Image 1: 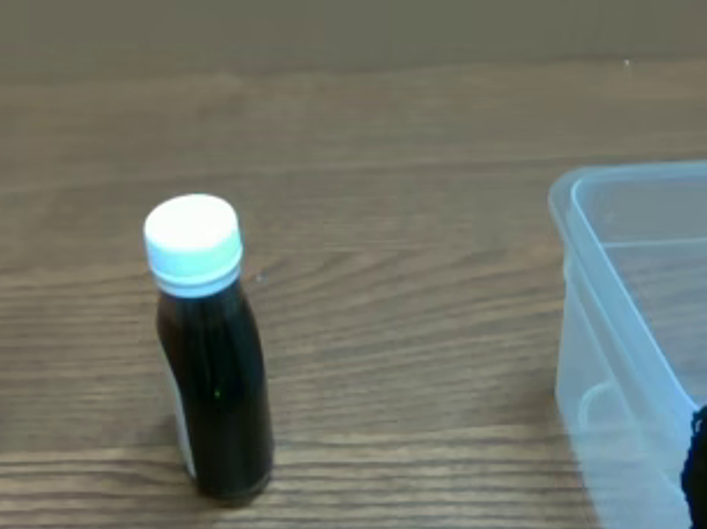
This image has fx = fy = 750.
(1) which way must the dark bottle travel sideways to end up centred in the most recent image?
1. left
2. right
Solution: 2. right
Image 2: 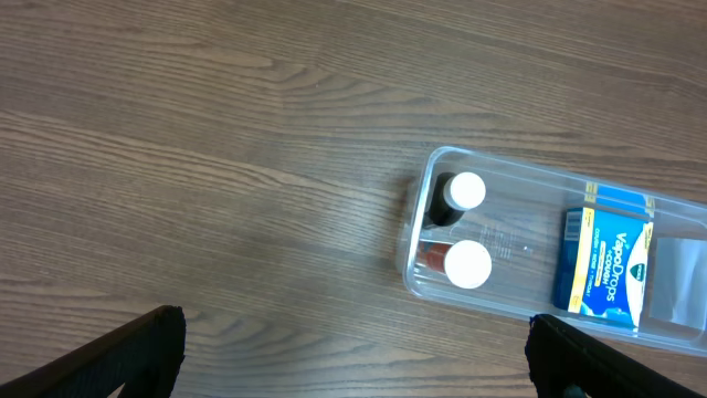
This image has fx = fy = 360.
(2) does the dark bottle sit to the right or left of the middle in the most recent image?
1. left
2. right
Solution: 2. right
